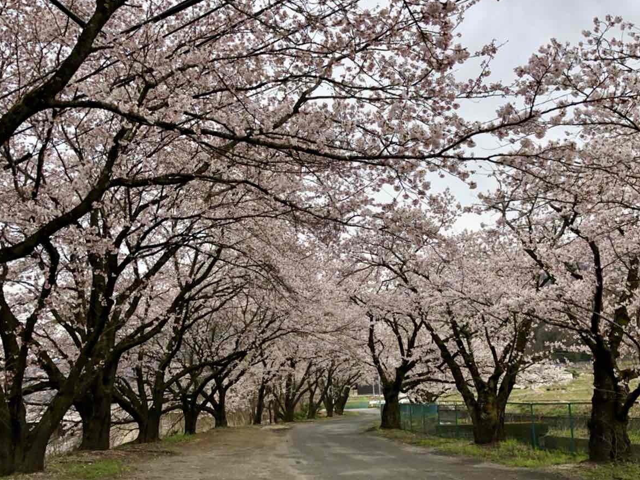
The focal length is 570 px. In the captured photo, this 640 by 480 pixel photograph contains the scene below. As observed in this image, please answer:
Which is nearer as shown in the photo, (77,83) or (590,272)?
(77,83)

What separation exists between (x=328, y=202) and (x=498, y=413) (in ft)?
37.3

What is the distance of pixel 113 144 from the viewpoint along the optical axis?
7521 millimetres

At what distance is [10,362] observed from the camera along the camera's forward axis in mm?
10264

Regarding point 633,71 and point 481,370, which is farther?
point 481,370

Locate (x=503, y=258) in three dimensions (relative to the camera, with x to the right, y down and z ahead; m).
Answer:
(5.23, 0.53, 16.15)

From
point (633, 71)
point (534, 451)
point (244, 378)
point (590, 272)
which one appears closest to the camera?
point (633, 71)

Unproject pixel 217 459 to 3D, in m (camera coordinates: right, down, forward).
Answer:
(-2.74, 5.86, 15.34)

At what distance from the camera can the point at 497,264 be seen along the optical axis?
16638 mm

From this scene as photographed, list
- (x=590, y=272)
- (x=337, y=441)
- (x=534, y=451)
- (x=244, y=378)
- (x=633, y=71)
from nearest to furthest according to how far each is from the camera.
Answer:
(x=633, y=71)
(x=590, y=272)
(x=534, y=451)
(x=337, y=441)
(x=244, y=378)

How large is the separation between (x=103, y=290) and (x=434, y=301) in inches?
377

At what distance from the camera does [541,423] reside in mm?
15856

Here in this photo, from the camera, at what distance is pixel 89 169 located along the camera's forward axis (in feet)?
30.0

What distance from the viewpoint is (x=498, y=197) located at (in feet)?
26.7

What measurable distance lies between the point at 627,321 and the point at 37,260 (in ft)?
39.2

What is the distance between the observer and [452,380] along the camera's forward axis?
25877 mm

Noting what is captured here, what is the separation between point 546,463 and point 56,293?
418 inches

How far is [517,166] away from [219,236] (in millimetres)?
8175

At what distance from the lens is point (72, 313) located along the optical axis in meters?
12.6

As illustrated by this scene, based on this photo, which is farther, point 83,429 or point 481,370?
point 481,370

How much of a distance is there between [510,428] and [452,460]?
409cm

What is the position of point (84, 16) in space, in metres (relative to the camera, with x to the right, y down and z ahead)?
(-3.00, -2.85, 7.36)

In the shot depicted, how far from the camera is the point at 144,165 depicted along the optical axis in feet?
32.5
